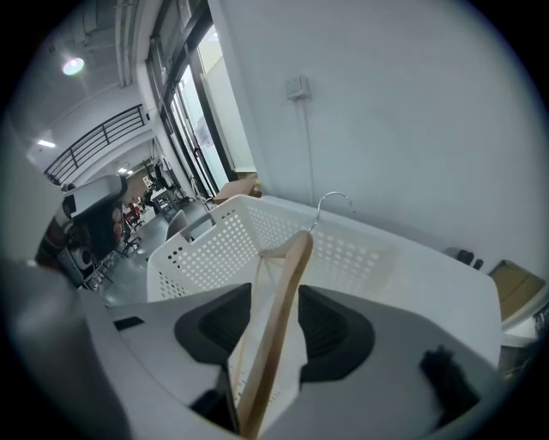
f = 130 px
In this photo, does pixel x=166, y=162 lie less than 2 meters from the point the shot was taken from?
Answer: No
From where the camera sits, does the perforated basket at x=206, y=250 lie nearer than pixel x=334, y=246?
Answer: No
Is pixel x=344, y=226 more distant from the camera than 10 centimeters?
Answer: Yes
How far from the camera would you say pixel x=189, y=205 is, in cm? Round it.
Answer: About 312 centimeters
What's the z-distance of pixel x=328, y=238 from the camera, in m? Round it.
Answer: About 0.18 meters
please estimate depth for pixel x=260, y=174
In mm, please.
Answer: About 806 millimeters
